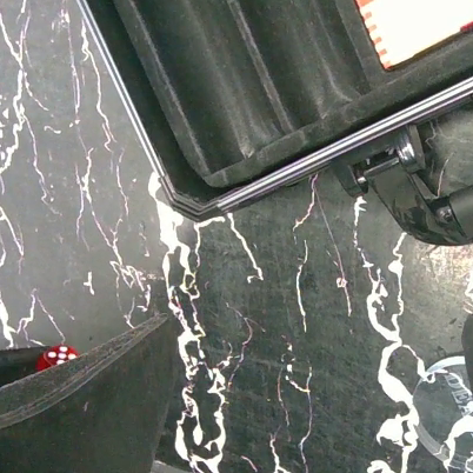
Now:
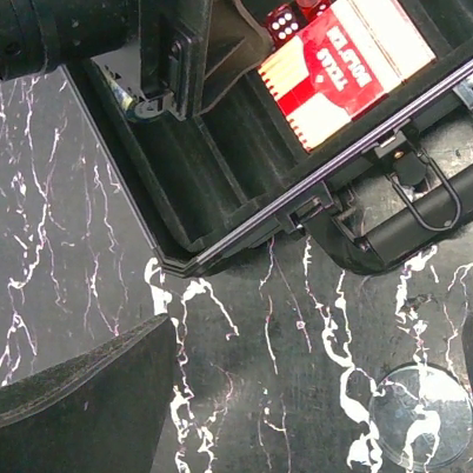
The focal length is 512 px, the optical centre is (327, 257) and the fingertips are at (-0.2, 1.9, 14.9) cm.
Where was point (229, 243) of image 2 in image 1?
[263, 190]
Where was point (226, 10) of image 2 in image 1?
out of view
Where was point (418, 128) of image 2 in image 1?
out of view
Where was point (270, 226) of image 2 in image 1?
[320, 170]
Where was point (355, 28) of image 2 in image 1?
out of view
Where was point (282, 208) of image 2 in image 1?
[344, 155]
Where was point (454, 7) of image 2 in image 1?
out of view
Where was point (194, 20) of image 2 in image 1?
out of view
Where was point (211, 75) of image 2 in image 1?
out of view
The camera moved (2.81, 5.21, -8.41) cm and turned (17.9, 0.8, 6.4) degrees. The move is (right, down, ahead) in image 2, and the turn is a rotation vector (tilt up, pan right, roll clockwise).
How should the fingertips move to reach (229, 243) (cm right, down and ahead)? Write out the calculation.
In image 1: (263, 190)
Lens distortion: small
With the camera's turn undone = (263, 190) rotated by (-17.9, -0.8, -6.4) degrees = (257, 359)
Parallax in y = 359 - 243 = 116 px
Pixels from centre = 359 - 257 = 102 px
Depth = (focal length × move down - pixels from centre × move ahead) / parallax = (512 × 5.21 - 102 × (-8.41)) / 116 = (2667.52 - (-857.82)) / 116 = 3525.34 / 116 = 30.4 cm
Right of the camera = (x - centre x) × depth / focal length = (229 - 327) × 30.4 / 512 = -5.8 cm
Down from the camera = (y - centre y) × depth / focal length = (243 - 257) × 30.4 / 512 = -0.8 cm
Offset = (right, down, depth) - fingertips = (-5.8, -0.8, 30.4) - (-0.2, 1.9, 14.9) = (-5.6, -2.7, 15.5) cm
If I closed now, would that point be between the fingertips? no
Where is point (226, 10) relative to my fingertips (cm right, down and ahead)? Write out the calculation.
In image 1: out of view, so can't triangulate
Depth by eye ≈ 25.4 cm
Right of the camera ≈ -5.1 cm
Down from the camera ≈ -12.4 cm
Offset = (right, down, depth) - fingertips = (-5.1, -12.4, 25.4) - (-0.2, 1.9, 14.9) = (-4.9, -14.3, 10.5) cm
If I closed now, would that point be between the fingertips? no
